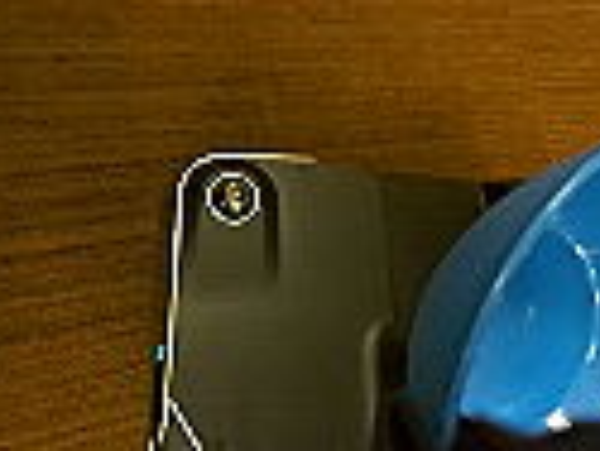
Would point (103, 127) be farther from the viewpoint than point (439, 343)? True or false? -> True
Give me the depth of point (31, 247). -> 60.3cm
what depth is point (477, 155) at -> 83.6cm
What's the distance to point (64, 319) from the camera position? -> 52.0cm
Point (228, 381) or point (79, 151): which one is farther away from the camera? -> Point (79, 151)
